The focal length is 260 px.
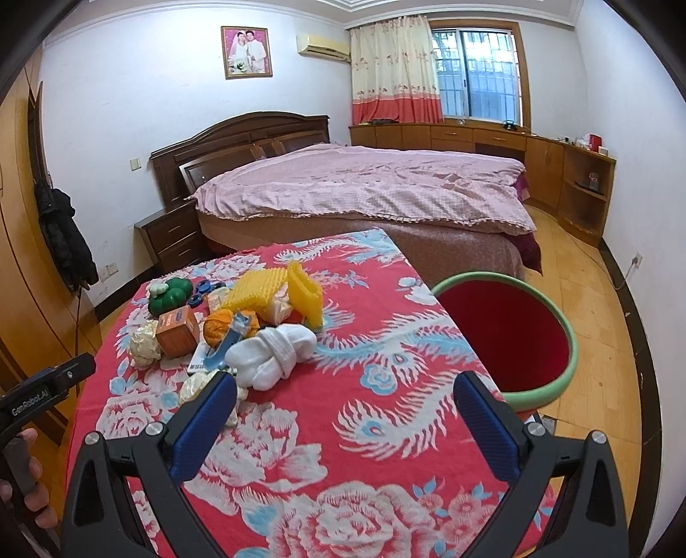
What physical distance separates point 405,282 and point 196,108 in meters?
2.350

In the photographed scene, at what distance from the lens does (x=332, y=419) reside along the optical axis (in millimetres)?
212

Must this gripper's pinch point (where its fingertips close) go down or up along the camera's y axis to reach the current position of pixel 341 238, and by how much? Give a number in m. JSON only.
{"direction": "up", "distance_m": 0.154}

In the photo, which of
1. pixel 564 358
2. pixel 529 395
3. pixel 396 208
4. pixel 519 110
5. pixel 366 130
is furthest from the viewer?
pixel 366 130

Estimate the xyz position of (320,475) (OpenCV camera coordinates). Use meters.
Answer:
(-0.018, 0.137, 0.170)

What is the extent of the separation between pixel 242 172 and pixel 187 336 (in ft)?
6.128

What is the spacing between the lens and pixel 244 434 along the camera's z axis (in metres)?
0.204

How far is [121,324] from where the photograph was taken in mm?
372

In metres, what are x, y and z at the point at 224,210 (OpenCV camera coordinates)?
(-0.709, -0.521, 1.387)

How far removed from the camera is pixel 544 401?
20.1 cm

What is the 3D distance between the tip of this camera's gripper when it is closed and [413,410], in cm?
11.5

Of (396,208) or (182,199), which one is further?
(182,199)

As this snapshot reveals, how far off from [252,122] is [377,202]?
6.403 feet

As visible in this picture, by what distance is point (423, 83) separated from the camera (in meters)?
2.319

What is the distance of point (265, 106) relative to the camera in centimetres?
202.2

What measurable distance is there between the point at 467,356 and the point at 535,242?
649 millimetres

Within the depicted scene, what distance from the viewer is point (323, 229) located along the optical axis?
99.4cm

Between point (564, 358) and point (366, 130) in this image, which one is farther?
point (366, 130)

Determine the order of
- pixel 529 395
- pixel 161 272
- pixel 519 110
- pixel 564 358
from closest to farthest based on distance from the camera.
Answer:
pixel 529 395 < pixel 564 358 < pixel 161 272 < pixel 519 110

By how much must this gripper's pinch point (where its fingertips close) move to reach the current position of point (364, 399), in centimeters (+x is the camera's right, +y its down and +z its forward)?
(1.7, 5.4, 9.6)

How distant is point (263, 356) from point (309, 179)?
1.437 meters

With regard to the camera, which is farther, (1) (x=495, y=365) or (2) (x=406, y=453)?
(1) (x=495, y=365)

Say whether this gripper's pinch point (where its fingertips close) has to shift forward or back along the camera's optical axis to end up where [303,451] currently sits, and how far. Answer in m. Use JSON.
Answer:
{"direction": "forward", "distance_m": 0.060}

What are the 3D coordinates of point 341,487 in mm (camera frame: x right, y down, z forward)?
(-2, 142, 160)

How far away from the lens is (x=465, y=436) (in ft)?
0.581

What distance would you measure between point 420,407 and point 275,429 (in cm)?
12.9

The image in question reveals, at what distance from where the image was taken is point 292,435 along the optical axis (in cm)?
20.2
